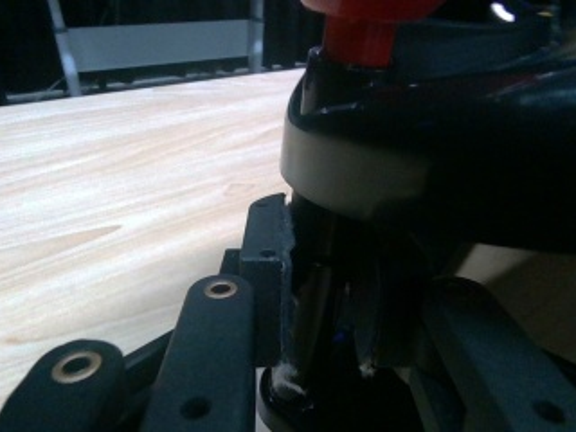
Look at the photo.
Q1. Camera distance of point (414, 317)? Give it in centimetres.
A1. 7.9 cm

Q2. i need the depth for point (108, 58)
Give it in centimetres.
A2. 144.7 cm

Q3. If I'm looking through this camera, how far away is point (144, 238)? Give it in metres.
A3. 0.199 m

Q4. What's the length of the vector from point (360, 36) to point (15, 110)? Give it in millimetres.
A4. 337 mm

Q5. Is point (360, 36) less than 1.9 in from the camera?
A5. no

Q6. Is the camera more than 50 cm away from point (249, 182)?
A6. no

